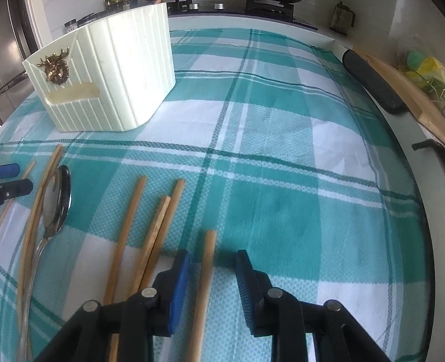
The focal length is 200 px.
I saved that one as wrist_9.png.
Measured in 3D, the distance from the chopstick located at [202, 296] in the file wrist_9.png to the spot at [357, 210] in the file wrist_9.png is fourteen centimetres.
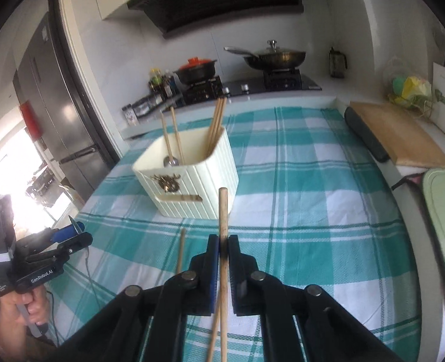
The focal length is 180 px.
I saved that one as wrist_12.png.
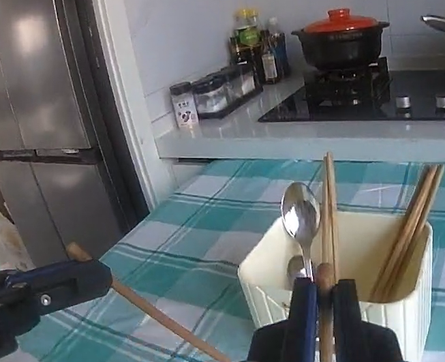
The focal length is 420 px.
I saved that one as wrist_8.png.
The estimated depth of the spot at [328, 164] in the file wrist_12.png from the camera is thirty-six centimetres.
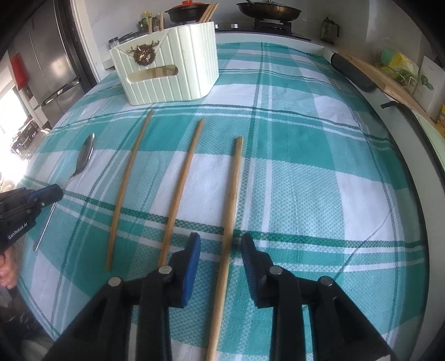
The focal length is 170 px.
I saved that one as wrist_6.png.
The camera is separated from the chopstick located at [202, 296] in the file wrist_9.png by eleven centimetres.
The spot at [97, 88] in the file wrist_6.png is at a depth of forty centimetres.
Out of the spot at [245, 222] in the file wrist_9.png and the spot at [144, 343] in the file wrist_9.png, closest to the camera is the spot at [144, 343] in the file wrist_9.png.
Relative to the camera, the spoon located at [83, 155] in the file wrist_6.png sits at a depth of nineteen centimetres.
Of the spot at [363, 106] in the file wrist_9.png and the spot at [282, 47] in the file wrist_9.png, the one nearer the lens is the spot at [363, 106] in the file wrist_9.png.
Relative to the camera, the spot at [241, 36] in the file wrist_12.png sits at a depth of eighty-eight centimetres.
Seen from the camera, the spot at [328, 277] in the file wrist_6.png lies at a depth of seven centimetres.
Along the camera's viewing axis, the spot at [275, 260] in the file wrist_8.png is forty-three centimetres out.
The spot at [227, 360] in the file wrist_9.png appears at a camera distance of eight centimetres.
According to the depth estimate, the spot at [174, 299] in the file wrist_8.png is fifty-six centimetres from the camera.
